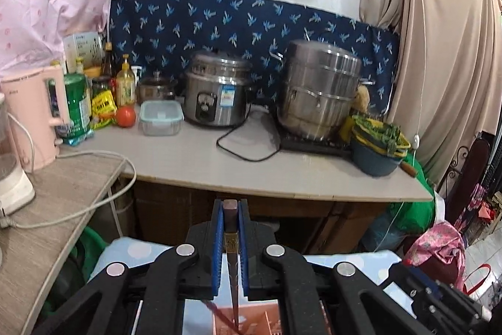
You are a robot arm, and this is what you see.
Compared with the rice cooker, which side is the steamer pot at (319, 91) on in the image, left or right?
Right.
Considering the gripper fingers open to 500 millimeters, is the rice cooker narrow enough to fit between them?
Yep.
